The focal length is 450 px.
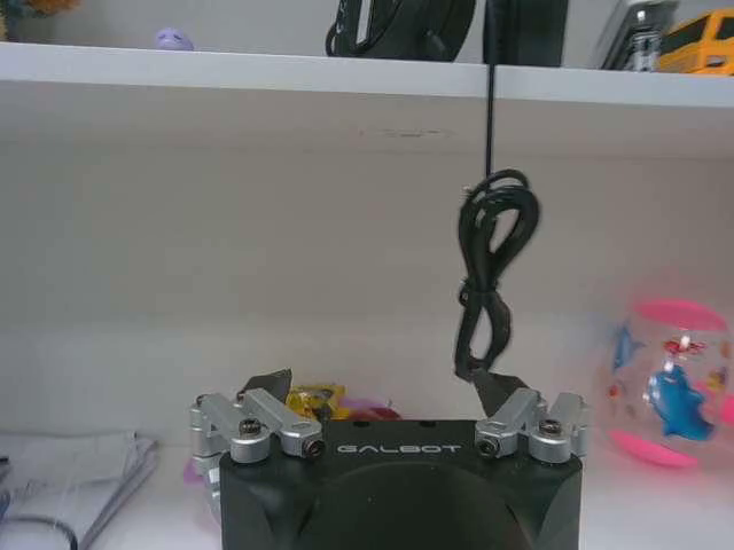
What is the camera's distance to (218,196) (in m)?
0.47

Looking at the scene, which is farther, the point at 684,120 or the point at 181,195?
the point at 181,195

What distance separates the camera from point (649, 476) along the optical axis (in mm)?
455

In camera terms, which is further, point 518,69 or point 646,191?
point 646,191

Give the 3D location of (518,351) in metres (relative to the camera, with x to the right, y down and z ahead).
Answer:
(0.185, 0.086, 0.533)

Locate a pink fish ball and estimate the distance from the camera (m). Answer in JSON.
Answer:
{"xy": [679, 384], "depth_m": 0.443}

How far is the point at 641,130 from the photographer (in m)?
0.34

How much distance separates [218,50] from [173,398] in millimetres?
374

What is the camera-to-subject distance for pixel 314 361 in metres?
0.51

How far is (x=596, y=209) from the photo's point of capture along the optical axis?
0.51 m

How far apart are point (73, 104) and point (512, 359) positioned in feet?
1.59

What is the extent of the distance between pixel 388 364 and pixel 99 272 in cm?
32.9

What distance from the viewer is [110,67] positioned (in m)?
0.23

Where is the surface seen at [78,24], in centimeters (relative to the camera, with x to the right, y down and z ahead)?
(-27.6, -24.8, 42.9)

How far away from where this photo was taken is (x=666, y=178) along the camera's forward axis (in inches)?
20.29

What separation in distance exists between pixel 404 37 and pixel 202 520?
0.41 metres

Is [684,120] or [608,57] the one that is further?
[608,57]

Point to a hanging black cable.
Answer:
(492, 276)

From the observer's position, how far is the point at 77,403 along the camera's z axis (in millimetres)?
489
